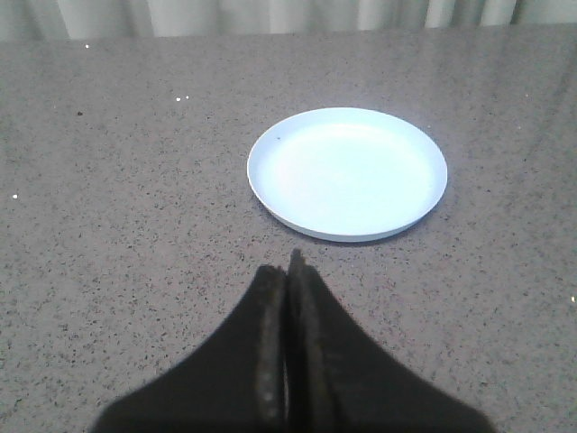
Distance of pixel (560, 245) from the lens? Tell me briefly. 35.4 centimetres from the camera.
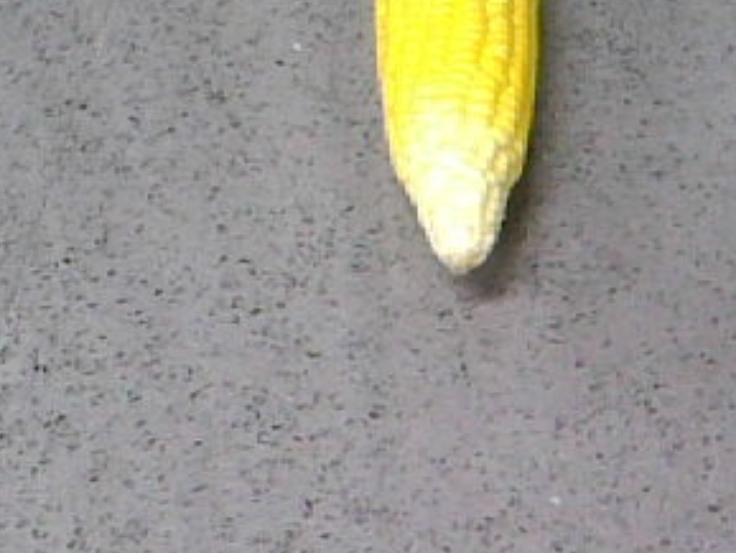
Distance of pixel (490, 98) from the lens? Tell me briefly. 33.7 centimetres from the camera.
